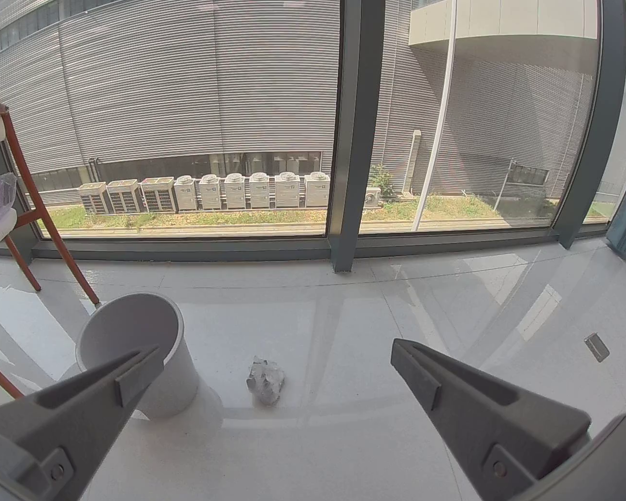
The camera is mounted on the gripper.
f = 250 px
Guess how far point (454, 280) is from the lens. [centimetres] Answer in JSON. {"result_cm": 91.0}
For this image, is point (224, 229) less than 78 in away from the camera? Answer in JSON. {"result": true}
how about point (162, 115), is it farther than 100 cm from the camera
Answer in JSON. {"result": false}
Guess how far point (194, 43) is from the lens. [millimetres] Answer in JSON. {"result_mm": 534}
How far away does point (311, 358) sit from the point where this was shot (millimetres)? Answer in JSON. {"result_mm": 635}
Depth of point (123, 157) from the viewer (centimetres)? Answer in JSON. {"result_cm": 70.3}
